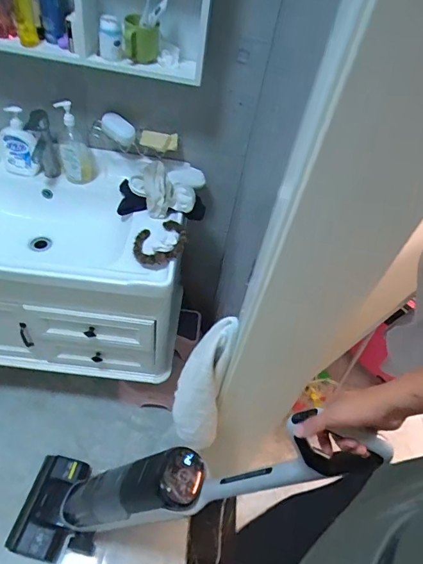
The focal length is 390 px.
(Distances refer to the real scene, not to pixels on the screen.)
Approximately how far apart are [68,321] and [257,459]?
0.900 meters

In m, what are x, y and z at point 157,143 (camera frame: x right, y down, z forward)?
(-0.152, -0.394, 1.120)

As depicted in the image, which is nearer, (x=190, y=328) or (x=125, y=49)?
(x=125, y=49)

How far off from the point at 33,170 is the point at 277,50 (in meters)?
0.747

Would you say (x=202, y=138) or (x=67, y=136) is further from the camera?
(x=202, y=138)

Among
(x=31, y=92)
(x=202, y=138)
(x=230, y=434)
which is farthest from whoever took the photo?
(x=230, y=434)

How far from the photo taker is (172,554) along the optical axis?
1.244 m

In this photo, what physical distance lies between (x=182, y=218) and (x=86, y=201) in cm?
31.2

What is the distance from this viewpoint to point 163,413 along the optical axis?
1.516 m

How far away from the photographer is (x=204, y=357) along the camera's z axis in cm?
80.3

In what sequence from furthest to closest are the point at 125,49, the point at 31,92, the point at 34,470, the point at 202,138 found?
the point at 34,470, the point at 202,138, the point at 31,92, the point at 125,49

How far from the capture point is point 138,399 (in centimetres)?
151.9

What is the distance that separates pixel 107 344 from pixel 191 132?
676 mm

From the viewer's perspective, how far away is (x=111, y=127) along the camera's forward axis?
3.519 ft

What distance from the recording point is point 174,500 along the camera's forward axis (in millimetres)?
802

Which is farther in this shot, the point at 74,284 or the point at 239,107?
the point at 239,107

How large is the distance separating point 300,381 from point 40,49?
4.307ft

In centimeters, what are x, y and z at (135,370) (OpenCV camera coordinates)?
(-24.4, 28.3, 126.2)

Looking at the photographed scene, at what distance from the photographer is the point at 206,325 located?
64.04 inches

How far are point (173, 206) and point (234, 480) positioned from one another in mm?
683

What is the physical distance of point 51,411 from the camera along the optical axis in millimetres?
1474

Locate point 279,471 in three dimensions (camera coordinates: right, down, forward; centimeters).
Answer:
(12.1, 33.6, 69.7)

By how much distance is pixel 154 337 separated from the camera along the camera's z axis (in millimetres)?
1105
